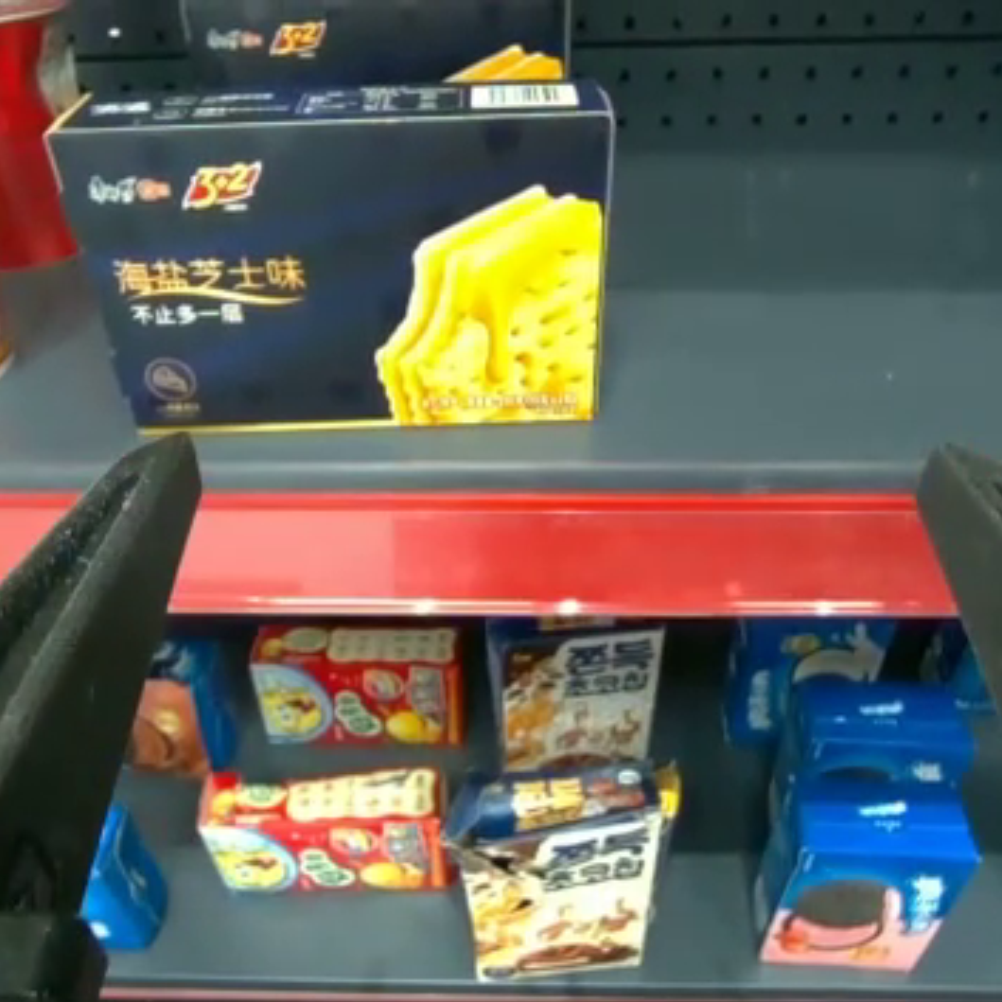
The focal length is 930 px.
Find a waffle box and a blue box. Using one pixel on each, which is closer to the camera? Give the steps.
Waffle box: pixel (344, 237), depth ≈ 27.4 cm
Blue box: pixel (867, 870), depth ≈ 50.2 cm
Depths: 27.4 < 50.2
Closer to the camera: waffle box
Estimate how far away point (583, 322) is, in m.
0.294
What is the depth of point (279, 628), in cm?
67.7
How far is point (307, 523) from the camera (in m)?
0.306
